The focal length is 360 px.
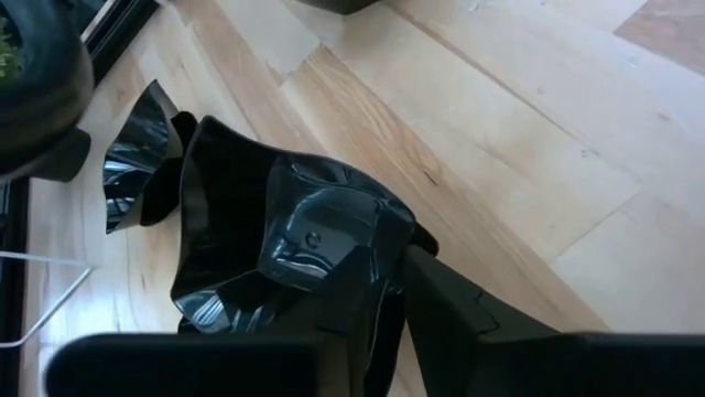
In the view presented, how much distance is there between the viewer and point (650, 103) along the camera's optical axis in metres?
0.132

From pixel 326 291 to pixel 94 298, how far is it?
31.8 cm

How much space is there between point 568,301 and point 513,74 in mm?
102

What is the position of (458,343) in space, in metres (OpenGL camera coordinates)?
(0.019, -0.025, -0.064)

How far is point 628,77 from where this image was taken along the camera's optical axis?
138 millimetres

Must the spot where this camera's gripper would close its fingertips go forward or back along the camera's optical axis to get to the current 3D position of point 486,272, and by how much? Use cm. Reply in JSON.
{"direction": "forward", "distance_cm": 3.4}

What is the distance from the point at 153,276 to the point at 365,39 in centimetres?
22.6

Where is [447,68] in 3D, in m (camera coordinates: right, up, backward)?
(0.048, 0.069, -0.184)

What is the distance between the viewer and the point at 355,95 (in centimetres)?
21.3

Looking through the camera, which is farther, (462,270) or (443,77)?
(443,77)

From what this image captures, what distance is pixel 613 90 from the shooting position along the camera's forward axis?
0.140m

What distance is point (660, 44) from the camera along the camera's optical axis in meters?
0.136

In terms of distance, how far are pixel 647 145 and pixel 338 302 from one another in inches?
5.14

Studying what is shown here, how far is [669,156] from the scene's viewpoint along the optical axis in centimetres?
12.4

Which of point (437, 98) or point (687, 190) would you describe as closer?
point (687, 190)

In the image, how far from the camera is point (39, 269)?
1.240 ft

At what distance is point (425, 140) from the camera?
17.8cm

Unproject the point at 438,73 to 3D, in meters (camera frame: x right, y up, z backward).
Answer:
(0.044, 0.068, -0.187)

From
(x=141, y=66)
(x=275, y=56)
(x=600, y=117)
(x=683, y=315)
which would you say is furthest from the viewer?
(x=141, y=66)

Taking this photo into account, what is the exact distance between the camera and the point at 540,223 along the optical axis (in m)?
0.139

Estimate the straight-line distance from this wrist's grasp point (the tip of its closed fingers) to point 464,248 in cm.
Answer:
5.5

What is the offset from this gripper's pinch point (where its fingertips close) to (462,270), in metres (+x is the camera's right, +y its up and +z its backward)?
(0.035, -0.009, -0.039)

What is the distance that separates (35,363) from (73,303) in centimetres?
6.3

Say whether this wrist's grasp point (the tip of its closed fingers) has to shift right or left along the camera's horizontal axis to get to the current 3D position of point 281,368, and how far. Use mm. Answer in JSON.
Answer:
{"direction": "left", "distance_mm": 17}

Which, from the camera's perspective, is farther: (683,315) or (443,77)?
(443,77)

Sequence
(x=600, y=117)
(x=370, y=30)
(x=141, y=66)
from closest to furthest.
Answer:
(x=600, y=117) → (x=370, y=30) → (x=141, y=66)

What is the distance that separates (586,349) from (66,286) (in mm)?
423
